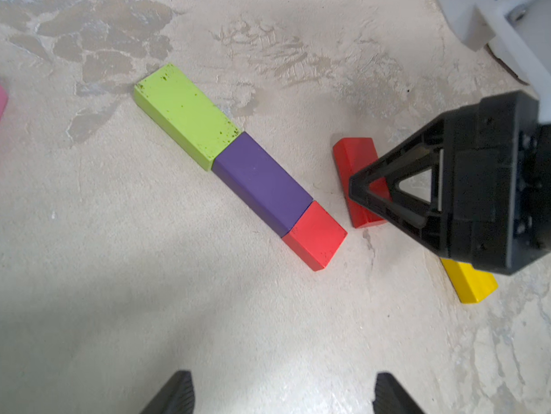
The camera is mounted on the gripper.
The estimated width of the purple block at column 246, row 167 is 3.1 centimeters.
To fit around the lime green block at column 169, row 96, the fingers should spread 3.2 centimeters.
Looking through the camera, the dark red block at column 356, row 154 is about 22.5 centimeters away.
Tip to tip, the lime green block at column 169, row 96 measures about 6.2 centimeters.
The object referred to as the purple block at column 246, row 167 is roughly 6.0 centimeters long.
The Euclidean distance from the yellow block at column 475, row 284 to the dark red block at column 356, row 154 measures 13.0 centimeters.
